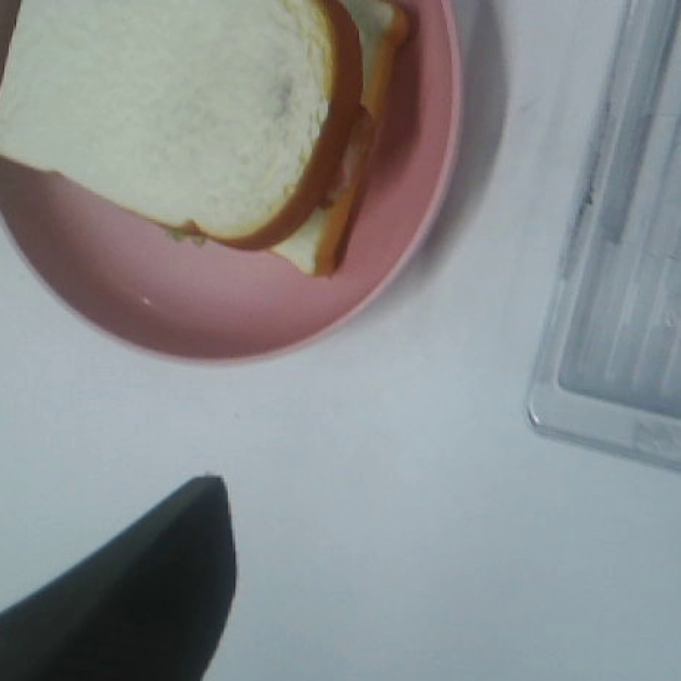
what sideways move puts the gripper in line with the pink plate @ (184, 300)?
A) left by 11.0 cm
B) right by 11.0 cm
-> A
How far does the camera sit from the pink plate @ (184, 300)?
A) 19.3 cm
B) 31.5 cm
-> B
